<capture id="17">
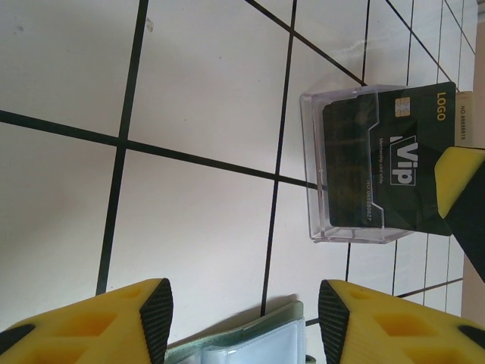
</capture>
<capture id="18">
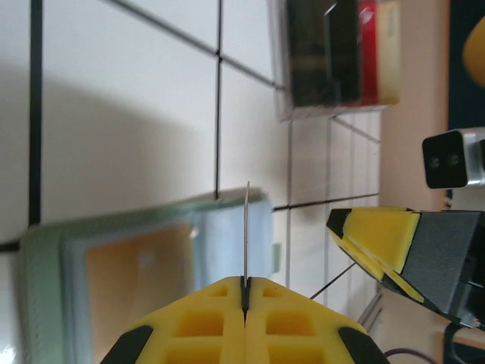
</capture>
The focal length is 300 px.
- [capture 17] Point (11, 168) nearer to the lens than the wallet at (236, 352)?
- yes
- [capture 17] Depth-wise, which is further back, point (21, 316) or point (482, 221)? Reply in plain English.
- I think point (482, 221).
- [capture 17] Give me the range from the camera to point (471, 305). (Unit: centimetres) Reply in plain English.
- That's 52.1 centimeters.
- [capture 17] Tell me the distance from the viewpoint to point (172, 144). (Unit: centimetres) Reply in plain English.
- It's about 14.5 centimeters away.
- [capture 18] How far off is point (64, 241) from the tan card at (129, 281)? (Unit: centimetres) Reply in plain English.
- Around 3.3 centimeters.
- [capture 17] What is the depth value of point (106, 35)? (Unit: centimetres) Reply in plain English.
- Maybe 12.4 centimeters.
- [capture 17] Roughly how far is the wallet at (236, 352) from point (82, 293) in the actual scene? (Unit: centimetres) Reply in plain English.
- Just about 8.4 centimeters.
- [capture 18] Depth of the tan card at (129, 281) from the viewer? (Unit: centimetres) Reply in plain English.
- Depth: 12.9 centimeters.
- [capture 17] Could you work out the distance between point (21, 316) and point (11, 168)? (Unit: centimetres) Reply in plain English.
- About 5.3 centimeters, straight-line.
